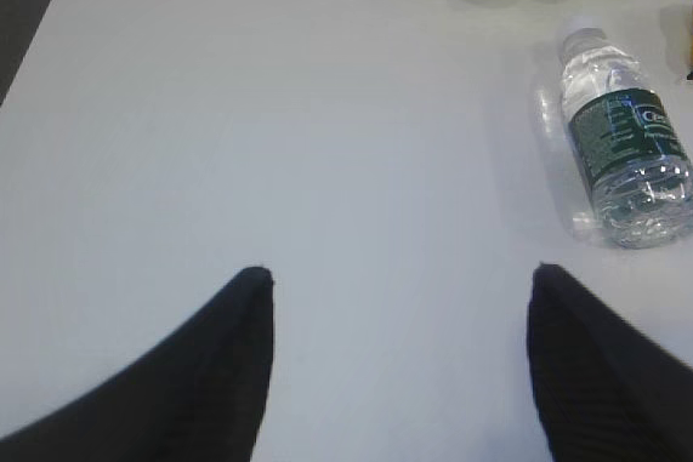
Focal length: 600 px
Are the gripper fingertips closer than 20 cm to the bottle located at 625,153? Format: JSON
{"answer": false}

